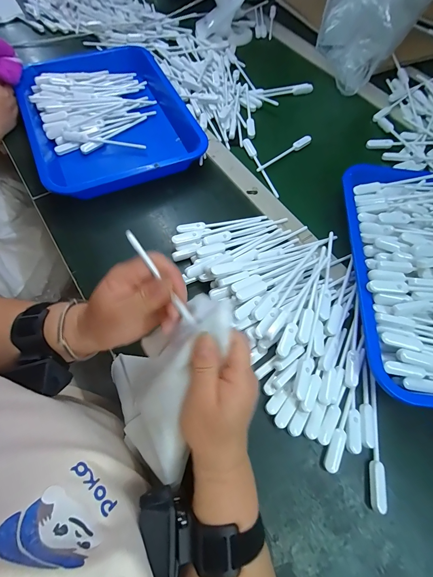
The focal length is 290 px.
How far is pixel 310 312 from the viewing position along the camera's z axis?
356 mm

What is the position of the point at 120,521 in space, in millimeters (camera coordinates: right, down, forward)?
(-75, 183, 228)

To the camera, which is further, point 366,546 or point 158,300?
point 366,546

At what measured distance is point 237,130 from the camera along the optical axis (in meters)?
0.546

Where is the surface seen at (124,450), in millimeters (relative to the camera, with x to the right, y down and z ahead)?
(-102, 180, 322)

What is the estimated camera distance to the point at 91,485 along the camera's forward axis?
23.3cm

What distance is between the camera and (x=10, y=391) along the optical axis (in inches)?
9.46

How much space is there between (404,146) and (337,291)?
1.168 feet

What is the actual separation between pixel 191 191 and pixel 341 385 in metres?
0.366

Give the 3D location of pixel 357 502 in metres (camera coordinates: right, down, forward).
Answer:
(0.145, 0.220, 0.298)

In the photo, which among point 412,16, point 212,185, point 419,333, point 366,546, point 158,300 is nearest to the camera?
point 158,300

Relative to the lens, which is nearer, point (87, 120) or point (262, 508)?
point (262, 508)

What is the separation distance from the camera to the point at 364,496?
301 mm

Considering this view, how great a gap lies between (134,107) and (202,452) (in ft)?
1.970

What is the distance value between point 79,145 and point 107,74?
20.6 centimetres

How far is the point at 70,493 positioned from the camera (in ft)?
0.715

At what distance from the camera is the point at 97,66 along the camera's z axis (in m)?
0.586

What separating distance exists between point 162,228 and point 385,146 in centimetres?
44.5

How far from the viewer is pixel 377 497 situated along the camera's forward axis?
29.0 centimetres

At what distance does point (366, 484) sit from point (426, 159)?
0.543m

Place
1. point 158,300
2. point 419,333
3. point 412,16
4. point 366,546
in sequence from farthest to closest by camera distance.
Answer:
1. point 412,16
2. point 419,333
3. point 366,546
4. point 158,300

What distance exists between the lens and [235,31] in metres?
0.726
